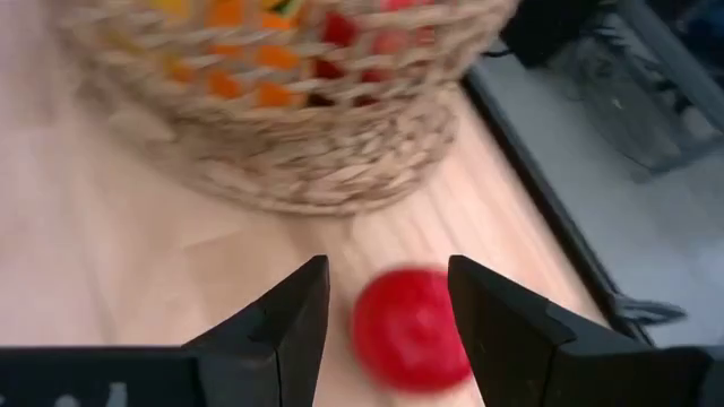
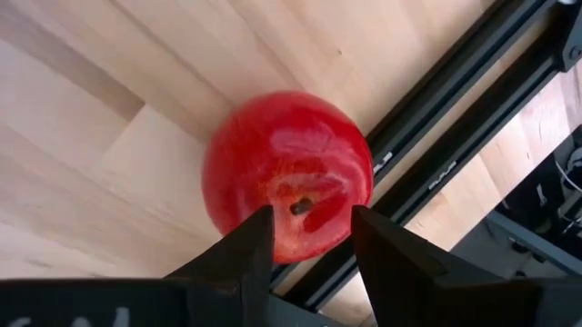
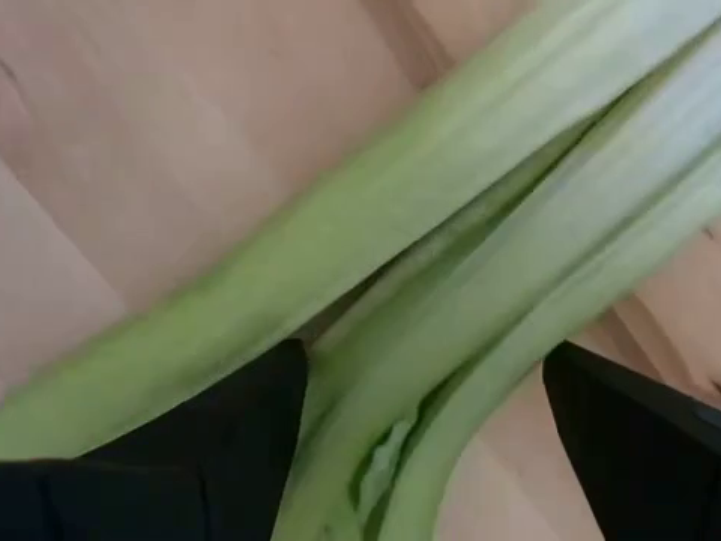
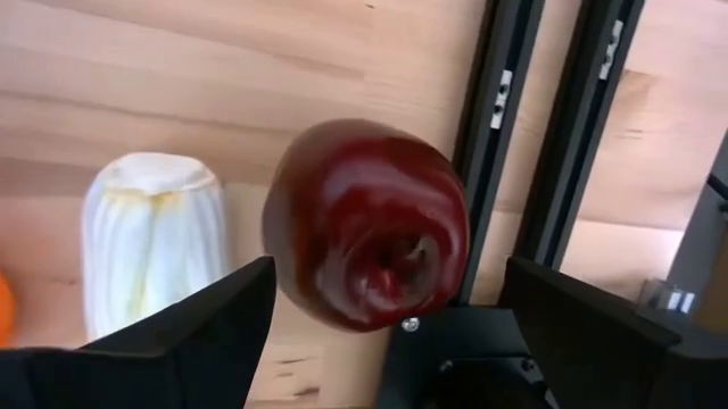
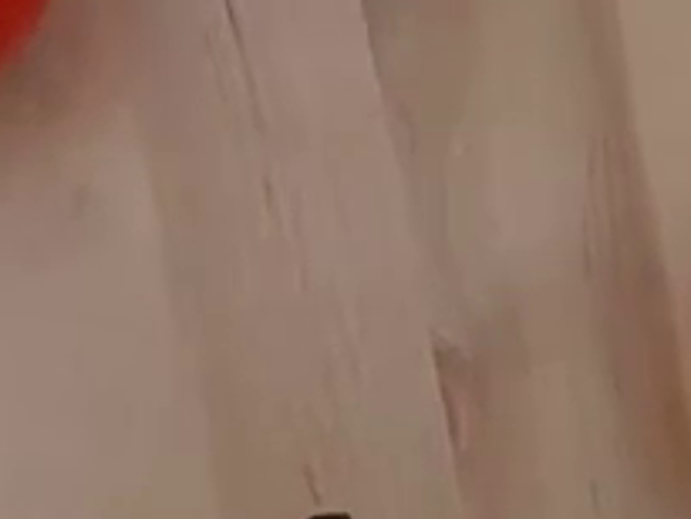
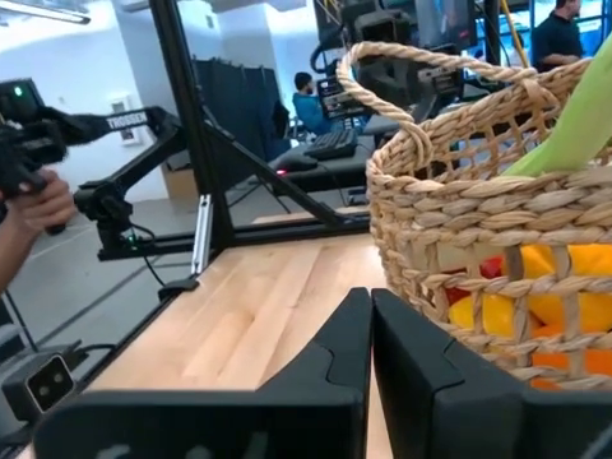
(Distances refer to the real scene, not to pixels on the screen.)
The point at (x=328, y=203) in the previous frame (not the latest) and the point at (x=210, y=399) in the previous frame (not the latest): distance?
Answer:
Roughly 4.4 cm
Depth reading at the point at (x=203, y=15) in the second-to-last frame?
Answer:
Roughly 22.4 cm
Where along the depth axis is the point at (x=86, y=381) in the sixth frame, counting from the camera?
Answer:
Roughly 46.0 cm
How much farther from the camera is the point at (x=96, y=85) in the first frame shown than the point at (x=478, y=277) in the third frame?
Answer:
14.8 cm
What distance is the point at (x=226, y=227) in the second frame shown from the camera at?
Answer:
Roughly 12.7 cm
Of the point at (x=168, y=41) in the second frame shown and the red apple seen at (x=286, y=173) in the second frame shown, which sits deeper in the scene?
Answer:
The point at (x=168, y=41) in the second frame shown
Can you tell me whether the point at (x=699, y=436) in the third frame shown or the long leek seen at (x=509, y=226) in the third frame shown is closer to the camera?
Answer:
The point at (x=699, y=436) in the third frame shown
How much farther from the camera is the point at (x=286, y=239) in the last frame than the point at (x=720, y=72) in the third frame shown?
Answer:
69.3 cm
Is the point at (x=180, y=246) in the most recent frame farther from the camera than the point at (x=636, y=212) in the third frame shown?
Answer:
Yes
